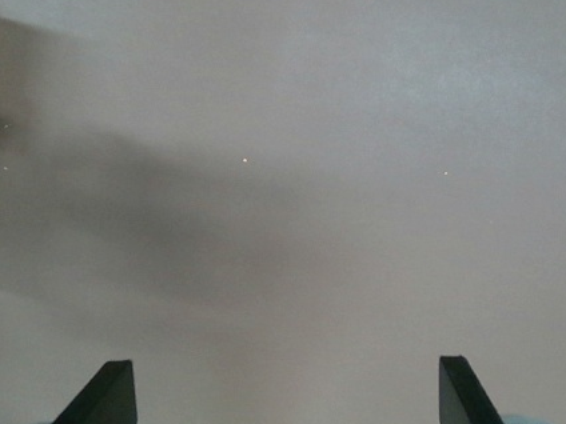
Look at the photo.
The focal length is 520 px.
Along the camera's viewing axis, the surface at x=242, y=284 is 27 in out.
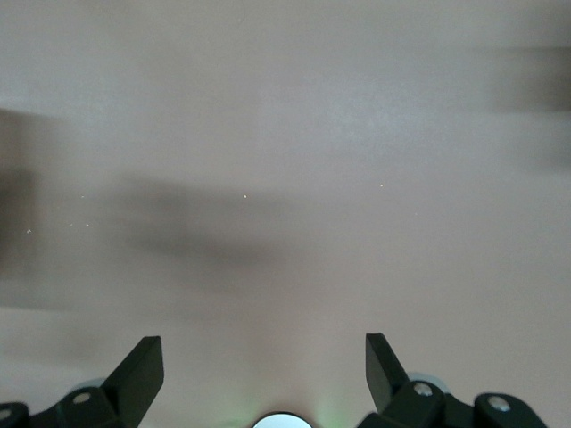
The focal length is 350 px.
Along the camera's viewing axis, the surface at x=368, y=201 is 24 in out.
